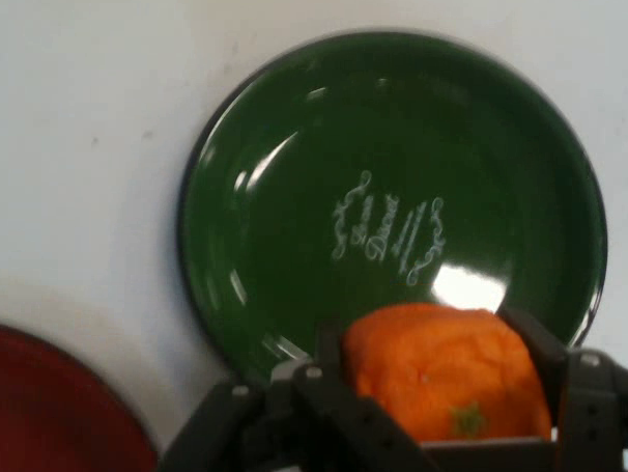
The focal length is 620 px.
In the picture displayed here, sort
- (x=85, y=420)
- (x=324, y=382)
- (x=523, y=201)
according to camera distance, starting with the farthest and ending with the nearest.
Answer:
(x=523, y=201), (x=85, y=420), (x=324, y=382)

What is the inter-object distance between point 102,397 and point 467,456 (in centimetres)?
24.1

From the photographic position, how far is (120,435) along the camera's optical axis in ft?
1.010

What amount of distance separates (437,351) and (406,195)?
8.45 inches

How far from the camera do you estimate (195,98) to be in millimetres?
364

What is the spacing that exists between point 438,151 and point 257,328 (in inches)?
5.66

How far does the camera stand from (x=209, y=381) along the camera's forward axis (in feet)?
1.110

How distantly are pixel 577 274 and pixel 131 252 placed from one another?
9.48 inches

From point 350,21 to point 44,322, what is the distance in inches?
9.61

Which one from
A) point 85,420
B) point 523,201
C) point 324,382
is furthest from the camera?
point 523,201

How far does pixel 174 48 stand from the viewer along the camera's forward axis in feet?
1.207

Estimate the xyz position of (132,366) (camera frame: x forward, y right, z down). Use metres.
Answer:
(0.339, -0.098, 0.070)

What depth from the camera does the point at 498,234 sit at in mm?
354

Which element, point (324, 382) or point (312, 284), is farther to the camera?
point (312, 284)

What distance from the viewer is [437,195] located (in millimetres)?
357

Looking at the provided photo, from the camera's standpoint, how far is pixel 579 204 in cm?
33.7

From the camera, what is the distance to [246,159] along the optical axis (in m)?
0.350

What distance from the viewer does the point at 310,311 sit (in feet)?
1.130

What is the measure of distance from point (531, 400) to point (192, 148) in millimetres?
260

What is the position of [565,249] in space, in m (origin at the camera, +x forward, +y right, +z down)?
(0.342, 0.136, 0.007)

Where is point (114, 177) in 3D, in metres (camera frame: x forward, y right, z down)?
(0.355, -0.113, -0.033)

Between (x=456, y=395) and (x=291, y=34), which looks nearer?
(x=456, y=395)

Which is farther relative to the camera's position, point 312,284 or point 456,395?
point 312,284
